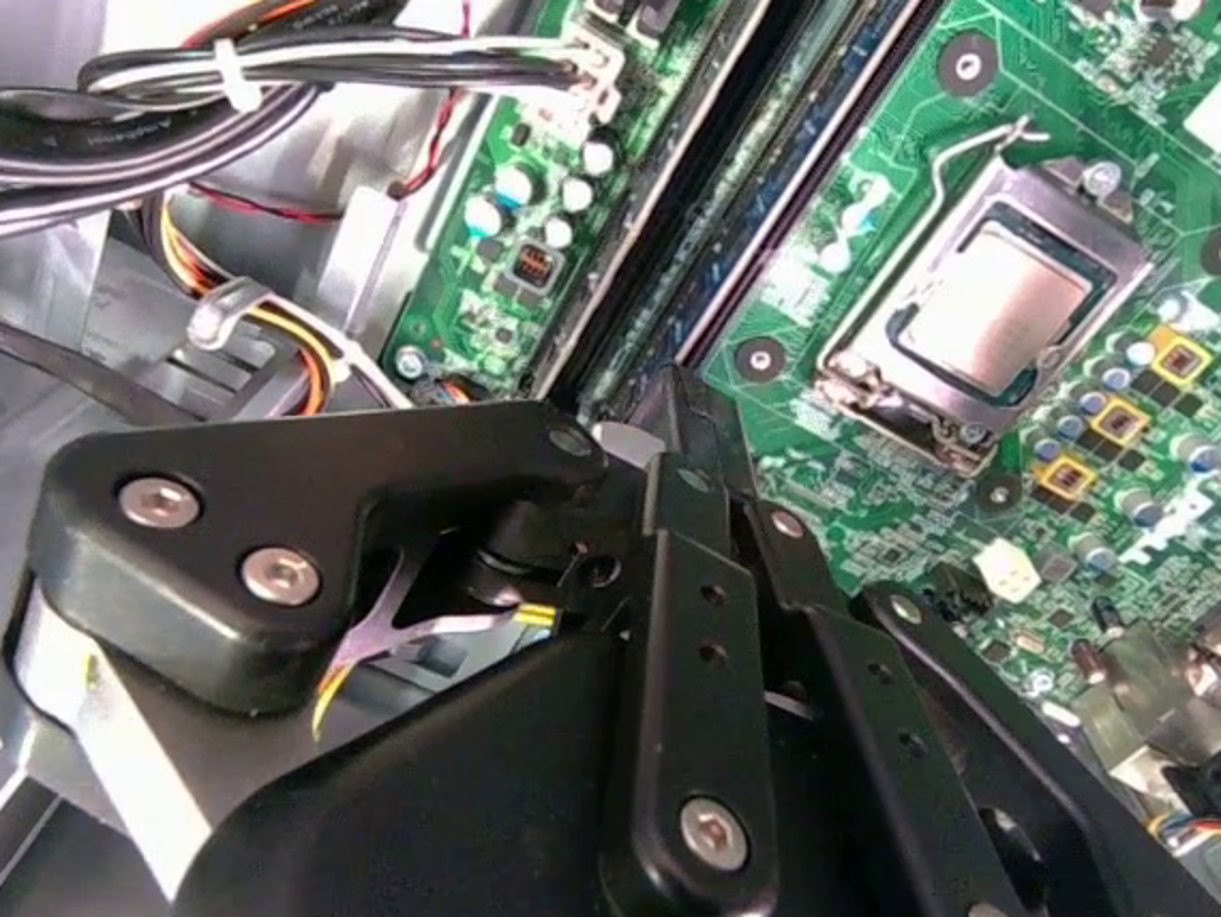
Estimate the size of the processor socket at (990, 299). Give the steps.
Physical span ≈ 6.7 cm
Edges: (878, 429), (1080, 196)
Span in the image = √((1080 - 878)² + (429 - 196)²) = 308 px
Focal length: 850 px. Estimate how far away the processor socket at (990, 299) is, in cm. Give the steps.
Distance from the camera = focal length · physical span / span in the image = 850 · 6.7 / 308 = 18.5 cm
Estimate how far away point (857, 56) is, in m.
0.17
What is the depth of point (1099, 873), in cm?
8.8
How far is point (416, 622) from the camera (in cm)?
10.5
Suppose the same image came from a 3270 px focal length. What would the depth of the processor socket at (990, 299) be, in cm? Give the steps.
Distance from the camera = focal length · physical span / span in the image = 3270 · 6.7 / 308 = 71.1 cm
